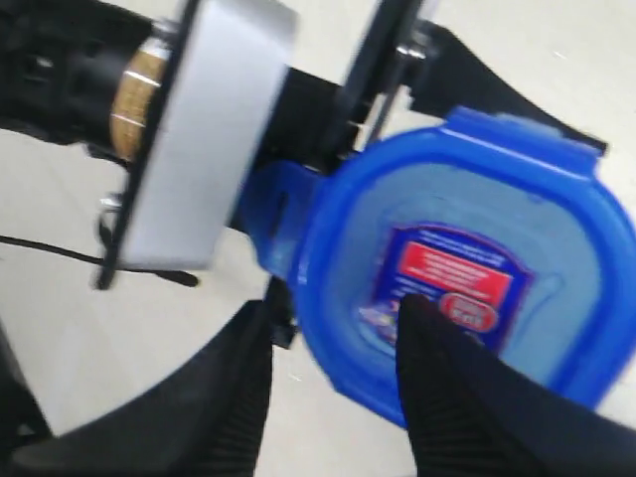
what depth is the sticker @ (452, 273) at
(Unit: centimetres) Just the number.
12.5
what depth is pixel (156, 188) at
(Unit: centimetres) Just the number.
12.5
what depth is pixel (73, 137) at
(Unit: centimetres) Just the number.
19.0
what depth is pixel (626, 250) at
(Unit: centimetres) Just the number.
11.1
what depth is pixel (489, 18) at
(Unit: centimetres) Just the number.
30.1
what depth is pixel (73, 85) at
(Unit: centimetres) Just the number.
17.7
